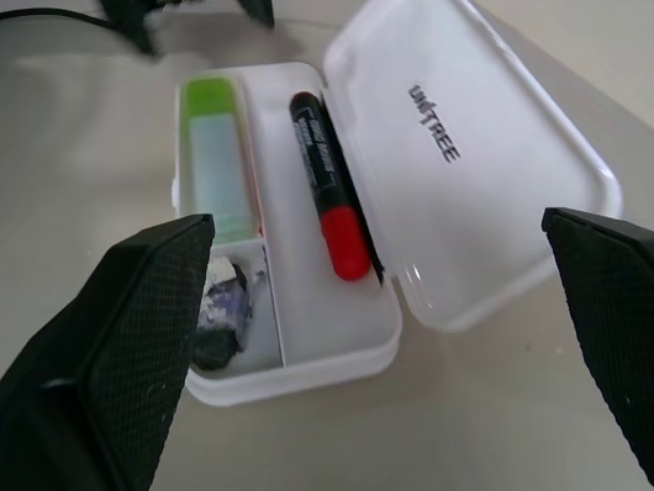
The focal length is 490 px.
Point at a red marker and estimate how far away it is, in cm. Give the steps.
Pixel: (326, 183)
Edge pixels: (312, 190), (344, 182)
Apparent size = sqrt((344 - 312)^2 + (190 - 182)^2) = 33 px
Real size: about 1.6 cm
Distance = focal length * real size / apparent size = 490 * 1.6 / 33 = 23.8 cm
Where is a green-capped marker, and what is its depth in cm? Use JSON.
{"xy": [216, 157], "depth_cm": 25.6}
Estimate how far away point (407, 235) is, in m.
0.219
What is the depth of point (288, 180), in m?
0.272
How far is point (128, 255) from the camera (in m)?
0.071
